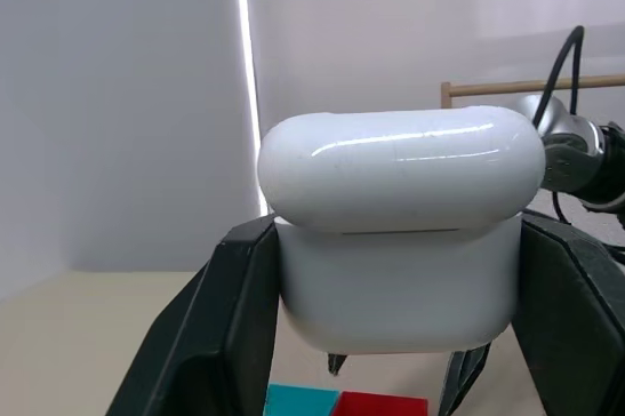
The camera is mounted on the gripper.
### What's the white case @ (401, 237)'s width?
0.046 m

